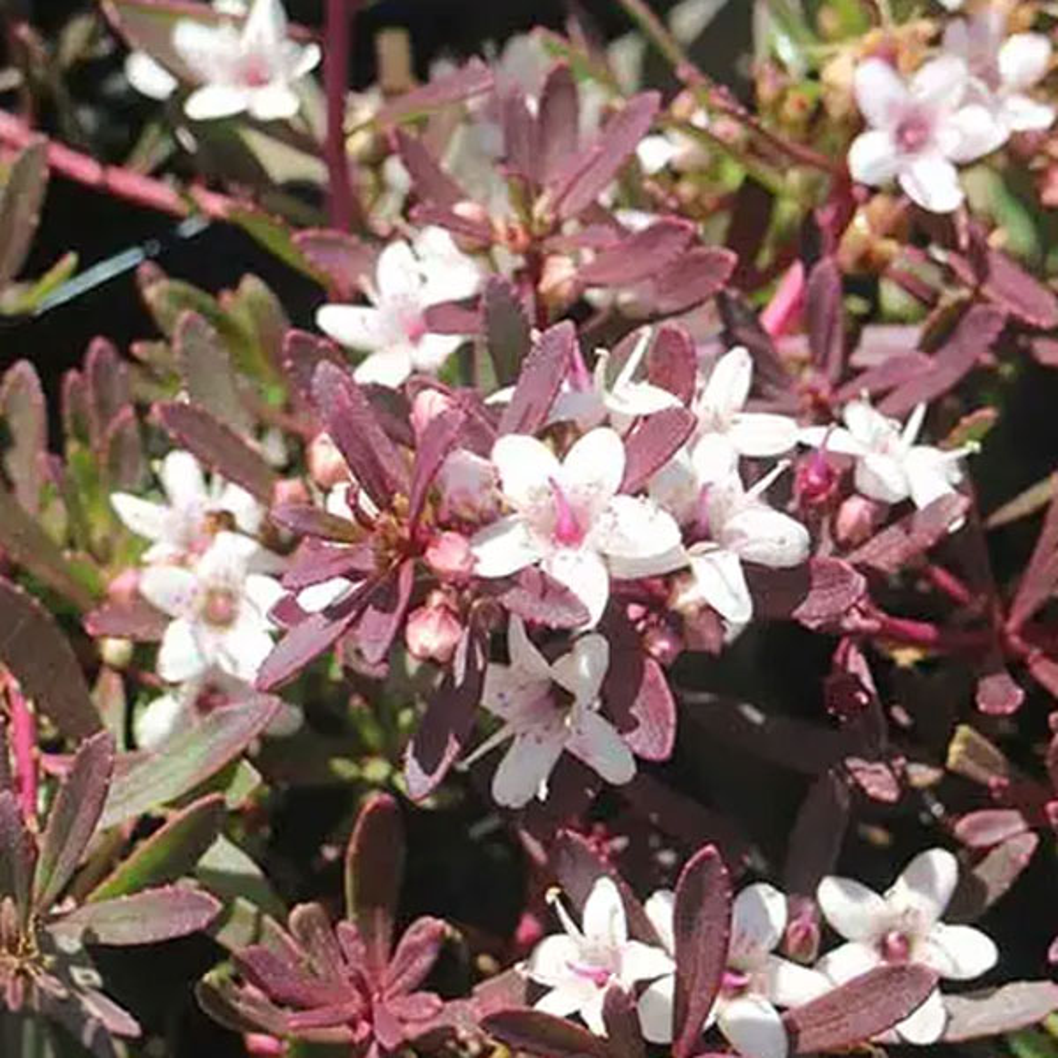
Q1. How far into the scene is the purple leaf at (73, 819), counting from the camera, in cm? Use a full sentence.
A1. The purple leaf at (73, 819) appears at a camera distance of 29.9 cm.

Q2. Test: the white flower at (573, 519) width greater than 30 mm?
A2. no

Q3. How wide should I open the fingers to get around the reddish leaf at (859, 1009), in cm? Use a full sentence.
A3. The span of the reddish leaf at (859, 1009) from edge to edge is 0.5 cm.

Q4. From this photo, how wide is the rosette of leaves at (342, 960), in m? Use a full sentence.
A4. The true width of the rosette of leaves at (342, 960) is 0.023 m.

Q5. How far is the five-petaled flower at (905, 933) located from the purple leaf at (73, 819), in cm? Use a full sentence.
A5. The segment joining the five-petaled flower at (905, 933) and the purple leaf at (73, 819) has a length of 8.3 cm.

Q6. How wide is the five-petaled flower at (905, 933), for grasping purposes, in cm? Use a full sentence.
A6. Edge to edge, the five-petaled flower at (905, 933) spans 1.7 cm.

